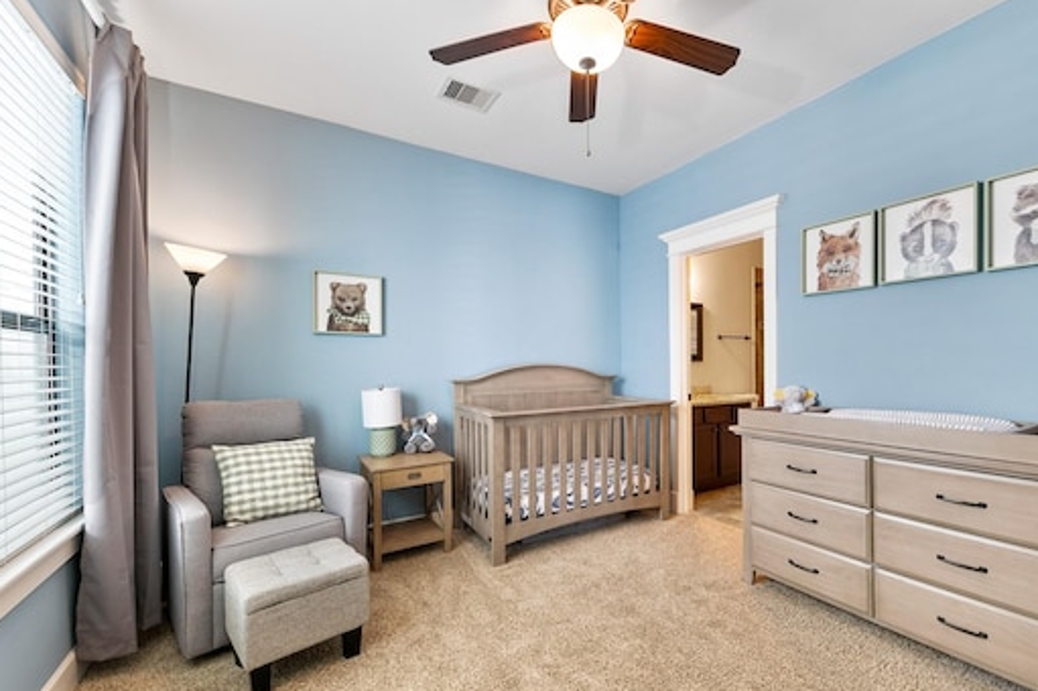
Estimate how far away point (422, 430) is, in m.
3.264
